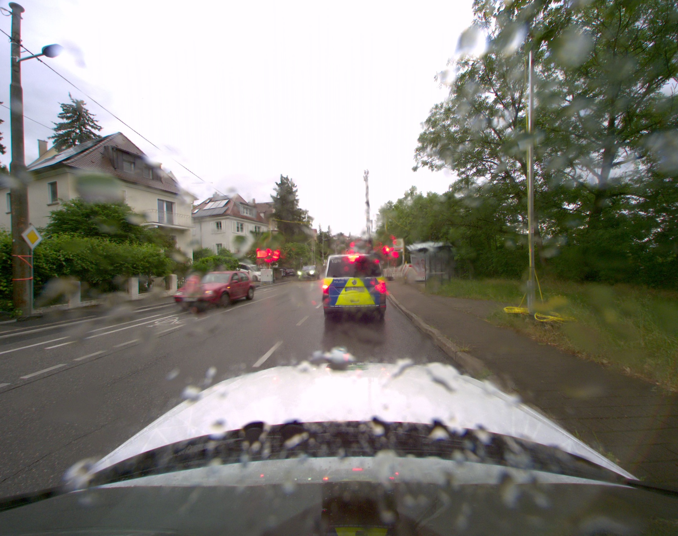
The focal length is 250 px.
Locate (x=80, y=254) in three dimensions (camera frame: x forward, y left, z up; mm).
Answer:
(9604, 9950, 445)

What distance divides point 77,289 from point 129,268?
7.57ft

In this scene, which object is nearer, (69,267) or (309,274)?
(69,267)

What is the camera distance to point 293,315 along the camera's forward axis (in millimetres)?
8273

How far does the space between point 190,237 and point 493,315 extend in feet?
85.9

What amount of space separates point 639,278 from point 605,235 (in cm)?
325

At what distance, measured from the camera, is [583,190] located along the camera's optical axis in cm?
1305

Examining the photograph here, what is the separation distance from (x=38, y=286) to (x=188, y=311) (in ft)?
15.0

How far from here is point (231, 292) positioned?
409 inches

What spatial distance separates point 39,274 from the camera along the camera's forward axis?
844 cm

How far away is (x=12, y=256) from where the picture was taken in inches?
305

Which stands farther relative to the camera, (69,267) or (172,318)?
(69,267)

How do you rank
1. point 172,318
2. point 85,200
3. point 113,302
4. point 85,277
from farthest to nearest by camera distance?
point 85,200, point 113,302, point 85,277, point 172,318

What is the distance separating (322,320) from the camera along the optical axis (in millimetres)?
6994

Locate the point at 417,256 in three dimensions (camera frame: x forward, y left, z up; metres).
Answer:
(19.00, -5.48, 0.77)

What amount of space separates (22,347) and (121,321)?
2442 millimetres

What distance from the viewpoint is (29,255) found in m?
7.84

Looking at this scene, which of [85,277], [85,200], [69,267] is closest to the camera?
[69,267]

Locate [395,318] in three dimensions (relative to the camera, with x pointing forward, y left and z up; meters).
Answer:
(7.47, -1.51, -1.52)

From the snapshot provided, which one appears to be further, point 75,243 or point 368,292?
point 75,243

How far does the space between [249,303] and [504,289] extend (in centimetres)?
1119

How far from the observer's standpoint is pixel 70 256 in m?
9.19

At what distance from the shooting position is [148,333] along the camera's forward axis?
600 cm
